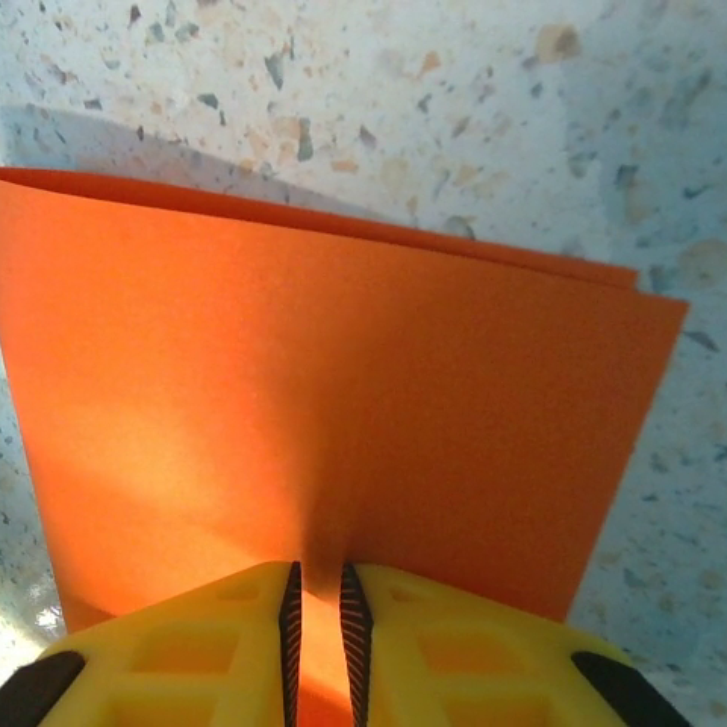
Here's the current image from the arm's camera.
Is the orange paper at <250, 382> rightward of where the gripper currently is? No
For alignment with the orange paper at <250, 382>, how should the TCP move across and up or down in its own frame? Left 1.1 cm and up 3.3 cm
